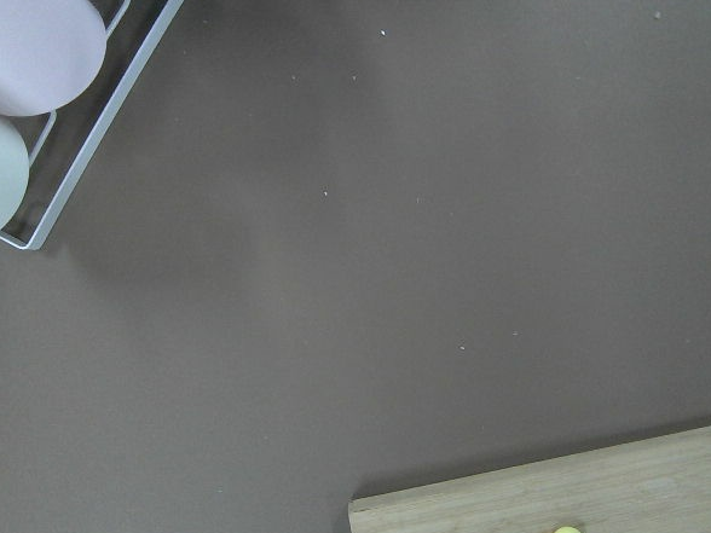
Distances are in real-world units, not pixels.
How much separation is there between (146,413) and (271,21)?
267 millimetres

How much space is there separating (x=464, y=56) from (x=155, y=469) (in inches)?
13.23

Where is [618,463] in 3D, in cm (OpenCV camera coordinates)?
(16.5, 12.4, 35.3)

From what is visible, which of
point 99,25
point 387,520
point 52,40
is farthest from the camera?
point 387,520

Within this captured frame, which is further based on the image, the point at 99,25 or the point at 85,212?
the point at 85,212

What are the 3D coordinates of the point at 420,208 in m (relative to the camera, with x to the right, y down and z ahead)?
(0.042, -0.038, 0.367)

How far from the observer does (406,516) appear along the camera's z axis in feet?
1.15

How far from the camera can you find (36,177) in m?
0.36

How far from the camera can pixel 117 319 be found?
0.36 meters

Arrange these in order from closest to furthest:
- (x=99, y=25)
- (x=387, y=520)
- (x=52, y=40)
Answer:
(x=52, y=40) < (x=99, y=25) < (x=387, y=520)

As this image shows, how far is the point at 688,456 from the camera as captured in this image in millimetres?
353

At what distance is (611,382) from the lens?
14.56 inches

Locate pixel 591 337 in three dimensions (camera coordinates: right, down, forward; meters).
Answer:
(0.156, 0.047, 0.370)

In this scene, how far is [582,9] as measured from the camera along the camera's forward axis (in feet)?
1.21

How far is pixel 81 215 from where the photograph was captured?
0.36m

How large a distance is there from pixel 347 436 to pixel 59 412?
0.611 ft

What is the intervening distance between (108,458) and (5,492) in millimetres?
70

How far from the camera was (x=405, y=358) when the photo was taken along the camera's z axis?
0.37 meters

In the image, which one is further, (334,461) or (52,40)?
(334,461)

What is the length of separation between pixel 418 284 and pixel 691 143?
20.4cm

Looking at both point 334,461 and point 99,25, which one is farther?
point 334,461

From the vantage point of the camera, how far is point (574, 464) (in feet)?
1.16

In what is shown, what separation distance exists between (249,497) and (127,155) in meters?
0.23
